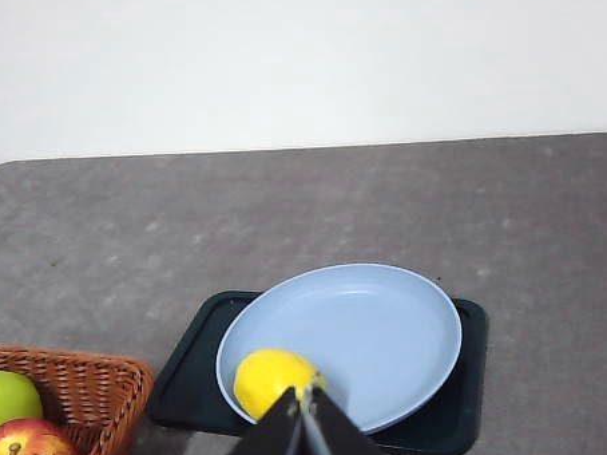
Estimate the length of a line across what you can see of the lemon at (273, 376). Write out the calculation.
Physical size ≈ 5.8 cm
Endpoints: (235, 395), (307, 360)
Apparent size = √((307 − 235)² + (395 − 360)²) = 80 px
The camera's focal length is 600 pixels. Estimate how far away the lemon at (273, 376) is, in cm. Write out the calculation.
Depth = focal length × physical size / apparent size = 600 × 5.8 / 80 = 43.5 cm
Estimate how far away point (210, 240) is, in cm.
69.6
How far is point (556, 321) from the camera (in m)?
0.495
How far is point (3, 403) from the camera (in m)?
0.442
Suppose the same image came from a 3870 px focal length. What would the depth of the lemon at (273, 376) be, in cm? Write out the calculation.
Depth = focal length × physical size / apparent size = 3870 × 5.8 / 80 = 280.6 cm
